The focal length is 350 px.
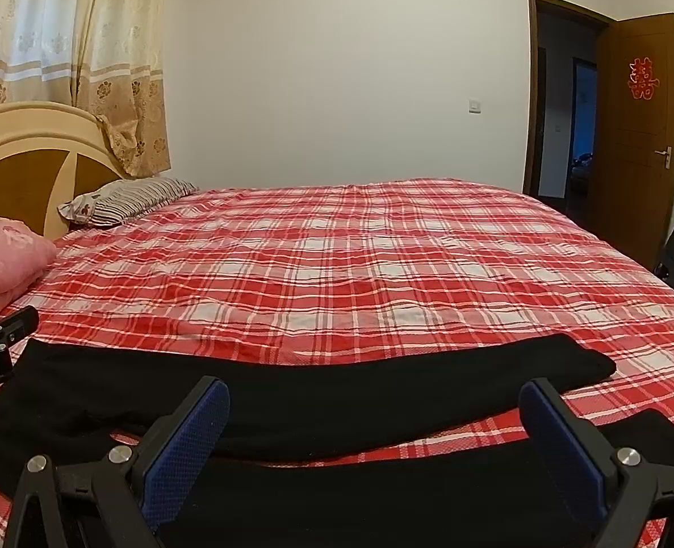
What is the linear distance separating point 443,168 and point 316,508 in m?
2.38

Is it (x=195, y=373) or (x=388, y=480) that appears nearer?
(x=388, y=480)

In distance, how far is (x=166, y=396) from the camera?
0.36 metres

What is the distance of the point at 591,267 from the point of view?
0.65 meters

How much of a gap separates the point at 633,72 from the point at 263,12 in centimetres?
273.5

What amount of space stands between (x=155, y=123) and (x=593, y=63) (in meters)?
4.94

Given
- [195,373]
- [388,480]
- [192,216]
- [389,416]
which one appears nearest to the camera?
[388,480]

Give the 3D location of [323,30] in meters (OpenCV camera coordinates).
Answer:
(-0.135, -1.622, 1.925)

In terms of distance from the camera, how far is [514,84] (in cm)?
201.1

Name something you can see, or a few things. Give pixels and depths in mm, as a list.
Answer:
- red plaid bed (369, 256): 741 mm
- open door (637, 130): 1694 mm

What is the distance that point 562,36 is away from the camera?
2.94 m

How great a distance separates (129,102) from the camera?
138.8cm

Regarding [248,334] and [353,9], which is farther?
[353,9]

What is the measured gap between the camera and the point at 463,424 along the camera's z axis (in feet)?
0.98

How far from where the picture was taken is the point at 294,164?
7.467 ft

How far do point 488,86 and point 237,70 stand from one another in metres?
1.75

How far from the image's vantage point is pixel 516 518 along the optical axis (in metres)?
0.18

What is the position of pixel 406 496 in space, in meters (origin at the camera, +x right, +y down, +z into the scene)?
(0.051, 0.176, 0.232)
